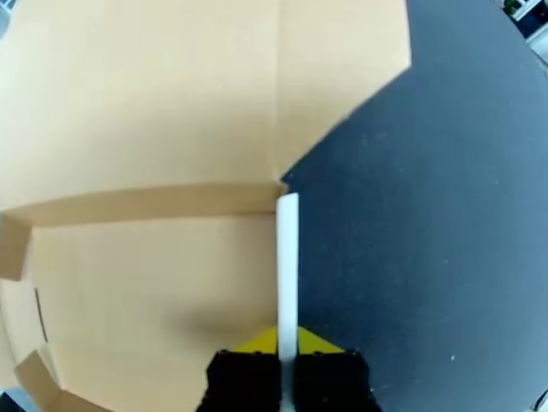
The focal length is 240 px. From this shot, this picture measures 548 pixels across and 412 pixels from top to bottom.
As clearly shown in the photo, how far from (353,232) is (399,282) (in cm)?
3.7

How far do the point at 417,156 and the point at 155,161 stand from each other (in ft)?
0.459

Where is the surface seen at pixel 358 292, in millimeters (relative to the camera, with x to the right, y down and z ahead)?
(41, 42, 107)

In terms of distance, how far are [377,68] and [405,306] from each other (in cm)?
13.6

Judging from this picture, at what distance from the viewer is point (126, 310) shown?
10.6cm

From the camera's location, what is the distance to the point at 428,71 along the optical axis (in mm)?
128

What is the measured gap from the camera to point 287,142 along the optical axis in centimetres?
11.2

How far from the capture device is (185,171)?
0.106 metres

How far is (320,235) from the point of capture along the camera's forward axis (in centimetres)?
11.2

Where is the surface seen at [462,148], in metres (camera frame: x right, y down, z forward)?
(0.122, -0.043, 0.119)

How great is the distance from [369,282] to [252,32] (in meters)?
0.157

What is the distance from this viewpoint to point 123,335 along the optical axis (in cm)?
10.4

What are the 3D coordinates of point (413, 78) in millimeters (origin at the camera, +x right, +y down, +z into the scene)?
(91, -90, 126)

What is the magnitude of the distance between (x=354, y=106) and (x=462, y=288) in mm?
125

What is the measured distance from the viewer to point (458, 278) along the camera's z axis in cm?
10.7

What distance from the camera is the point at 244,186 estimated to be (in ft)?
0.351

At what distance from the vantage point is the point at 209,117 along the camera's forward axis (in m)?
0.110

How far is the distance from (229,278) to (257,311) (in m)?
0.021
